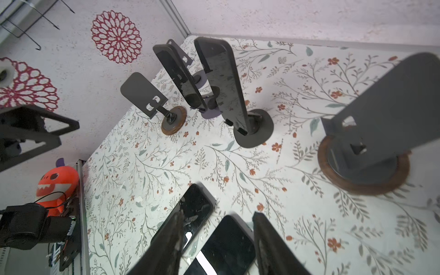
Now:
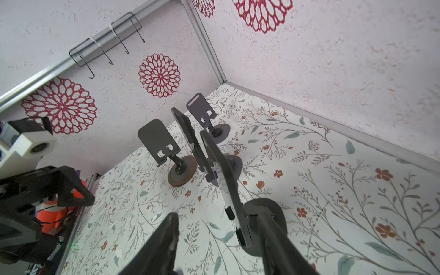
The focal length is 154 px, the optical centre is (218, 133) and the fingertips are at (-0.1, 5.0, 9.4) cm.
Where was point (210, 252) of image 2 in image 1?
[219, 161]
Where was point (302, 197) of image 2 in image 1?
[280, 97]
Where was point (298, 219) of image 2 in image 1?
[279, 112]
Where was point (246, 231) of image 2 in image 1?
[248, 124]
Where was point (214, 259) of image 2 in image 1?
[223, 163]
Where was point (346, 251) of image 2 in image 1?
[314, 116]
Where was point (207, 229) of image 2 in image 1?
[211, 149]
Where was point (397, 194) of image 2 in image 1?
[342, 70]
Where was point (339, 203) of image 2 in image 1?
[306, 90]
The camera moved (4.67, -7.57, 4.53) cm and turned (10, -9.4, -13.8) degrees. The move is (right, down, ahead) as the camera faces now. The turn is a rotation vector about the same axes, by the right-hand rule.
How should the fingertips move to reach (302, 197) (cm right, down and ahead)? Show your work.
Same point in image 1: (280, 97)
Lens distortion: small, but non-square pixels can throw off triangulation
Estimated depth ≈ 25.3 cm
Right of the camera ≈ 13.8 cm
Down from the camera ≈ 9.9 cm
Offset = (right, down, depth) − fingertips = (13.8, 9.9, 25.3) − (-0.1, 5.0, 9.4) = (13.9, 4.9, 15.9) cm
Between the fingers? no
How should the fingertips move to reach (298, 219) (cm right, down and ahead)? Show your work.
Same point in image 1: (279, 112)
Lens distortion: small, but non-square pixels can throw off triangulation
Estimated depth ≈ 23.6 cm
Right of the camera ≈ 12.3 cm
Down from the camera ≈ 12.3 cm
Offset = (right, down, depth) − fingertips = (12.3, 12.3, 23.6) − (-0.1, 5.0, 9.4) = (12.4, 7.3, 14.2) cm
Between the fingers? no
